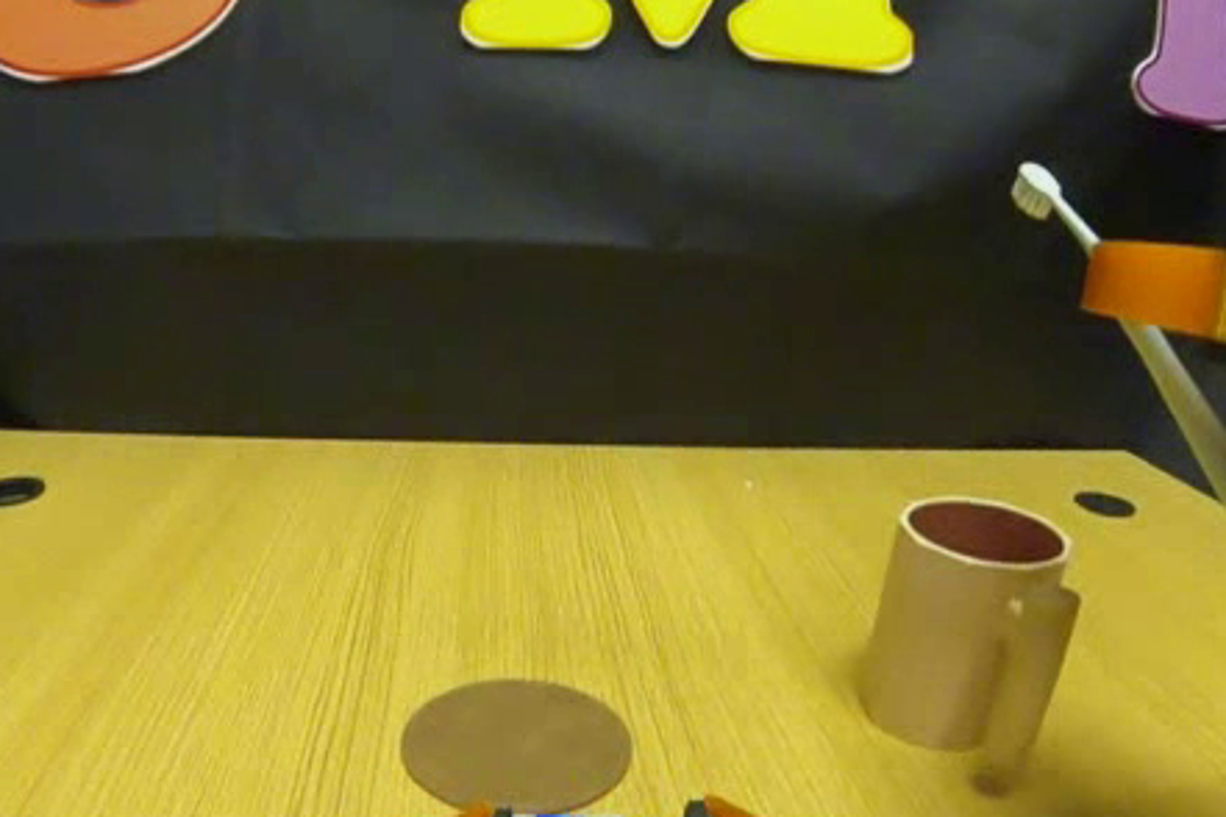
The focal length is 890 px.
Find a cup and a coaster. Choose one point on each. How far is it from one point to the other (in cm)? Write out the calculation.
Cup: pixel (979, 607), depth: about 29.9 cm
Coaster: pixel (510, 746), depth: about 32.4 cm
Offset in the image plane: about 18.4 cm
Depth offset = 32.4 - 29.9 = 2.5 cm
Straight-line distance = sqrt(offset in the image plane^2 + depth offset^2) = sqrt(18.4^2 + 2.5^2) = 18.6 cm
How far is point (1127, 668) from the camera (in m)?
0.377
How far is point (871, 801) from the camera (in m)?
0.297
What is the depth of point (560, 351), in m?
0.645
